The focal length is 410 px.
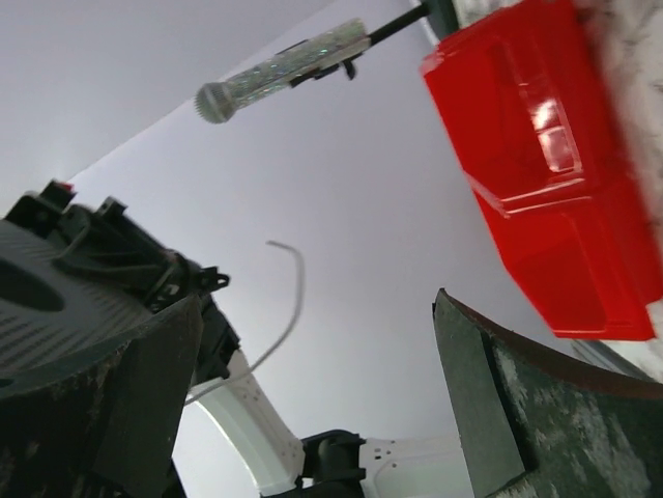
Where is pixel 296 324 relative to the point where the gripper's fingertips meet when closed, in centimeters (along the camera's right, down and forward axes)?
(-7.3, 13.4, 70.9)

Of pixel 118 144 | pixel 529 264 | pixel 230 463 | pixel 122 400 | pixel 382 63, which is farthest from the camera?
pixel 118 144

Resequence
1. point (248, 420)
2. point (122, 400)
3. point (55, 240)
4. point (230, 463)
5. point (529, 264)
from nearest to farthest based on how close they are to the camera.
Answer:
point (122, 400)
point (55, 240)
point (529, 264)
point (248, 420)
point (230, 463)

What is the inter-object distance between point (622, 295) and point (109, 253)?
365 millimetres

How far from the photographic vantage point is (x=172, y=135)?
0.902 metres

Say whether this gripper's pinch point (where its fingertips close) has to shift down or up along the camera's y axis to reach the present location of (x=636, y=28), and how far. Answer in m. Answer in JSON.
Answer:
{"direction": "up", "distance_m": 0.129}

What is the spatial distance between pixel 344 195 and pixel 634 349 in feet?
1.756

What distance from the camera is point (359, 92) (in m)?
0.789

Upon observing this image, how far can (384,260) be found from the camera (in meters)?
0.800

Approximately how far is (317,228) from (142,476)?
739 mm

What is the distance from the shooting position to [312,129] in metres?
0.820

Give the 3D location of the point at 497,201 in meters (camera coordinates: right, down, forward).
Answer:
(0.123, -0.037, 0.305)

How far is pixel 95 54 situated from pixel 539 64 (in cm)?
71.6

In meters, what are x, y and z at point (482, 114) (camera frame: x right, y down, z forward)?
(0.145, -0.134, 0.397)

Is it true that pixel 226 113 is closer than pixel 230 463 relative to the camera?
Yes

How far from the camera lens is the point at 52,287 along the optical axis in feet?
0.734

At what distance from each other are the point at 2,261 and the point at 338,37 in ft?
1.404

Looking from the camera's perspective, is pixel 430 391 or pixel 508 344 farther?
pixel 430 391

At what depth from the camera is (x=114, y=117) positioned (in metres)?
0.844

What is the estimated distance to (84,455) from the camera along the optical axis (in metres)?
0.077

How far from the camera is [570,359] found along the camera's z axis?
0.087 m

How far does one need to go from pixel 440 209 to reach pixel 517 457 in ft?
2.336

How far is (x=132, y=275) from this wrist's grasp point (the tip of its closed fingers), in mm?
200

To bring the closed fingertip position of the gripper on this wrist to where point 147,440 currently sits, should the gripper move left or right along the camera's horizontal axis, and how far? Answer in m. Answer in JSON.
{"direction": "left", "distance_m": 0.041}

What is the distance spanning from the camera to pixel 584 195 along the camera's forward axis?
0.841 feet

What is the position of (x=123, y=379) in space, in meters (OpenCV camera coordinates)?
(-0.048, 0.029, 0.091)

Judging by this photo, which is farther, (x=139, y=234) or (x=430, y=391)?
(x=430, y=391)
